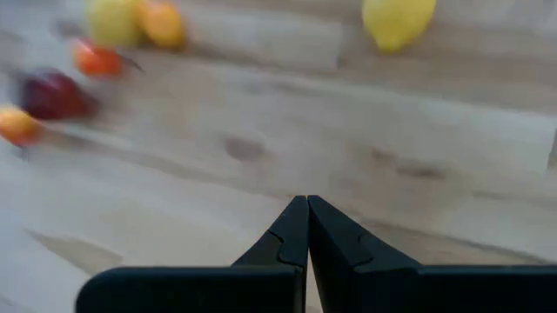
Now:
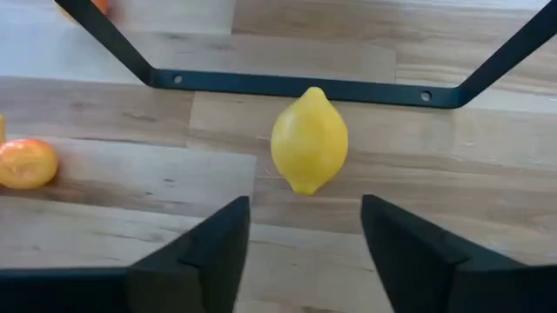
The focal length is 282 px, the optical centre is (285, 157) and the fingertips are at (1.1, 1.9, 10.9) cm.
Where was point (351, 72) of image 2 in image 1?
out of view
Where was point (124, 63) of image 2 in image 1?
out of view
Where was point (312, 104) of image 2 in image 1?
out of view
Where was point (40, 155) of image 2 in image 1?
[171, 19]
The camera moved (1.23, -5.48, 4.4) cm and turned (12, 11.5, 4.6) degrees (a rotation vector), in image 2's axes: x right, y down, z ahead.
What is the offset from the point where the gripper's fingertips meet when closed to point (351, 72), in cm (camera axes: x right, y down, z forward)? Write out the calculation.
Same point in image 1: out of view, so can't triangulate
Depth by eye ≈ 19.5 cm
Right of the camera = (x - centre x) * depth / focal length = (351 - 285) * 19.5 / 282 = 4.6 cm
Down from the camera = (y - centre y) * depth / focal length = (72 - 157) * 19.5 / 282 = -5.9 cm
From the fingertips = (right, down, depth) - fingertips = (4.6, -5.9, 19.5) - (1.1, 1.9, 10.9) = (3.5, -7.8, 8.6) cm
Between the fingers? no
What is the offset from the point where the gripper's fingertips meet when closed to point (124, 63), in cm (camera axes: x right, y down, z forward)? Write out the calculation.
Same point in image 1: out of view, so can't triangulate
Depth by eye ≈ 17.2 cm
Right of the camera = (x - centre x) * depth / focal length = (124 - 285) * 17.2 / 282 = -9.8 cm
Down from the camera = (y - centre y) * depth / focal length = (63 - 157) * 17.2 / 282 = -5.7 cm
From the fingertips = (right, down, depth) - fingertips = (-9.8, -5.7, 17.2) - (1.1, 1.9, 10.9) = (-10.9, -7.6, 6.3) cm
Between the fingers? no
